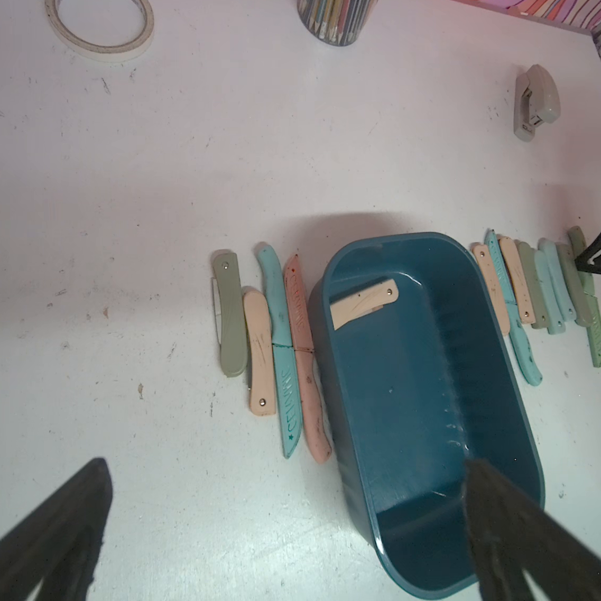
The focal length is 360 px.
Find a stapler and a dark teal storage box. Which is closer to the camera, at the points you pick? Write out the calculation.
Stapler: at (536, 100), depth ~ 47.7 cm
Dark teal storage box: at (416, 368), depth ~ 34.3 cm
Depths: 34.3 < 47.7
Answer: dark teal storage box
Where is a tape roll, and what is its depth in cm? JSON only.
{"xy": [134, 47], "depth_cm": 33.3}
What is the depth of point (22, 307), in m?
0.259
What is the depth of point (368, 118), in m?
0.415
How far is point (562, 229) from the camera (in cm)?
47.1
